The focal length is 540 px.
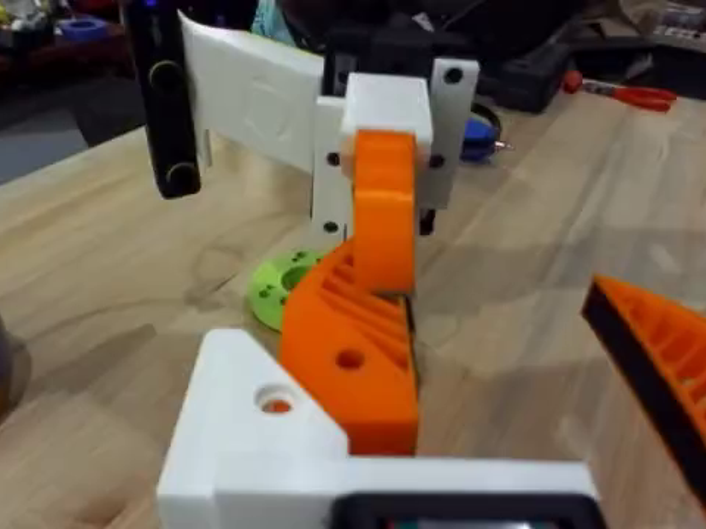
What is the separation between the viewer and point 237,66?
0.907ft

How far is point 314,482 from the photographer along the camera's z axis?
8.9 cm

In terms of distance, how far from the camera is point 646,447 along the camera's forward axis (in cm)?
33.9

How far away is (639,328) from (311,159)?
176mm

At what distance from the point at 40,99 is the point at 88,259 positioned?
1478 mm

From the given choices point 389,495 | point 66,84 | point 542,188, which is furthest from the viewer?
point 66,84

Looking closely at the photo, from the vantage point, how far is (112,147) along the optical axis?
0.662 meters

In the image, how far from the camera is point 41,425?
0.336 meters

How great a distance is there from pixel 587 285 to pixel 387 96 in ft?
1.097

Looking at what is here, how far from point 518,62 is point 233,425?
784 millimetres

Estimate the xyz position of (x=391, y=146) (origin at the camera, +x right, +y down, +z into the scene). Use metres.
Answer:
(0.013, -0.039, 0.177)

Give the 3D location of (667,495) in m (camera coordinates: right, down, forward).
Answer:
(0.182, 0.134, 0.313)

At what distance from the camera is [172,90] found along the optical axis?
0.304 metres

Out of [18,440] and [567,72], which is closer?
[18,440]

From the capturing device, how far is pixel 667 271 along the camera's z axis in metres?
0.489

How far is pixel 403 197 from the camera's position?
0.544 ft

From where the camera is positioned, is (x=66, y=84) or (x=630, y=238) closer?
(x=630, y=238)
